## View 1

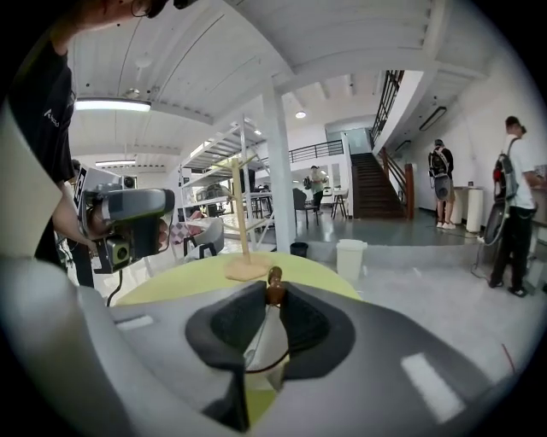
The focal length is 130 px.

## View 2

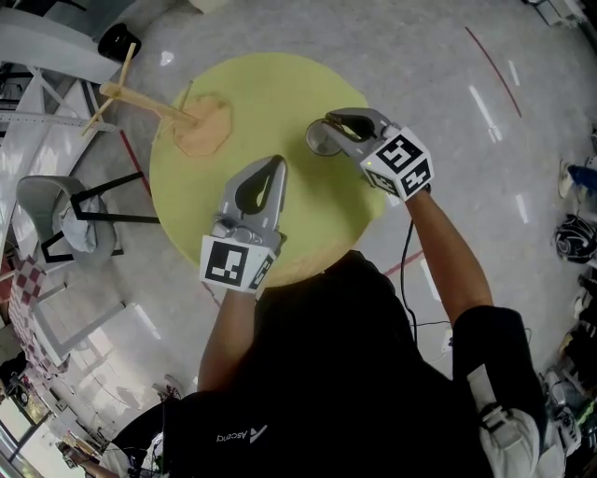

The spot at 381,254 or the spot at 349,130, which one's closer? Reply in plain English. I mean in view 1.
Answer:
The spot at 381,254 is the nearer one.
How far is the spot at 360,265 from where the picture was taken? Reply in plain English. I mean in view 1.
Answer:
Depth: 128 centimetres.
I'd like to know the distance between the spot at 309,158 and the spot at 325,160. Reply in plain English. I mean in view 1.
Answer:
Looks like 95 centimetres.
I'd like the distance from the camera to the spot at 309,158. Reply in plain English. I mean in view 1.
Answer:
Approximately 722 centimetres.
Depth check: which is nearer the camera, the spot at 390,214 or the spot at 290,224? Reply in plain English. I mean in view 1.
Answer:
It looks like the spot at 290,224 is nearer.
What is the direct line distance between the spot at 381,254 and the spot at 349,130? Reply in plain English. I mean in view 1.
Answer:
838 centimetres
